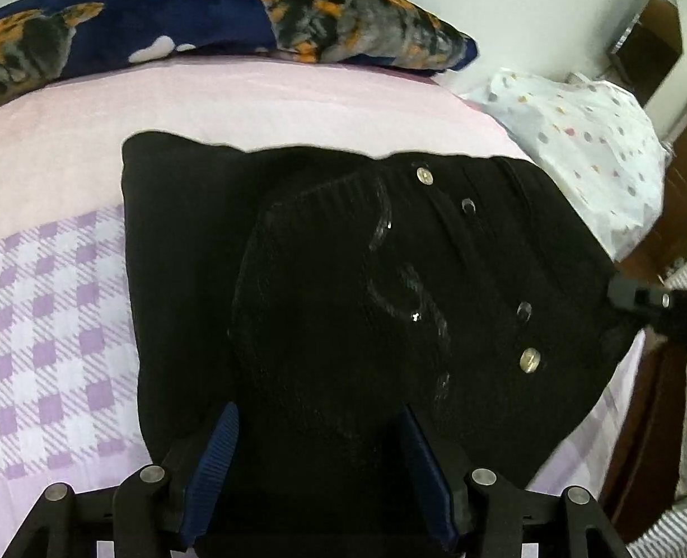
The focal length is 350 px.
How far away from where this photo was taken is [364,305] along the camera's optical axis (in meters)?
0.145

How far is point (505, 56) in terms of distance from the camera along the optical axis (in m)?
0.702

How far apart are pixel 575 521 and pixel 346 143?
0.293 meters

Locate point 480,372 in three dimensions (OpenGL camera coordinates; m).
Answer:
(0.063, -0.041, -0.144)

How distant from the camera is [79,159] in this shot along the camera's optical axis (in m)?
0.177

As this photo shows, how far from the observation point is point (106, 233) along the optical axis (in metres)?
0.156

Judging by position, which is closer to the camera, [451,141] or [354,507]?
[354,507]

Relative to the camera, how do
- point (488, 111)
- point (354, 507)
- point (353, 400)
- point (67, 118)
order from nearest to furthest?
point (354, 507)
point (353, 400)
point (67, 118)
point (488, 111)

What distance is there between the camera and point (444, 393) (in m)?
0.137

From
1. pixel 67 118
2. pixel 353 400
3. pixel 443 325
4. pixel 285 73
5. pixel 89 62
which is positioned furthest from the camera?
pixel 285 73

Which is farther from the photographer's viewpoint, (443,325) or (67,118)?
(67,118)

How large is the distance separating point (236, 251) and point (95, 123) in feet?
0.660

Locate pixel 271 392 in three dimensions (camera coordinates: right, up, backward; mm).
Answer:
(-26, -41, -119)

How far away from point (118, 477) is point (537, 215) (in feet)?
0.844

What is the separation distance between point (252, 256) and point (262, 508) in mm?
98

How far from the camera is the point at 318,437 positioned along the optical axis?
11.5 centimetres

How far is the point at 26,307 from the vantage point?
116 millimetres

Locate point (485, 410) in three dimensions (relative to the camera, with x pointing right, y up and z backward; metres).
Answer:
(0.064, -0.056, -0.135)

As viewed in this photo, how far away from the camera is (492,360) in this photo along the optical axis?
0.148 m

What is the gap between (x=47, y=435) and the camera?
0.090 metres

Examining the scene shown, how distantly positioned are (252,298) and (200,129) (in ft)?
0.577

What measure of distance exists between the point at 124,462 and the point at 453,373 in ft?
0.467

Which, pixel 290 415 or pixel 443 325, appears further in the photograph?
pixel 443 325
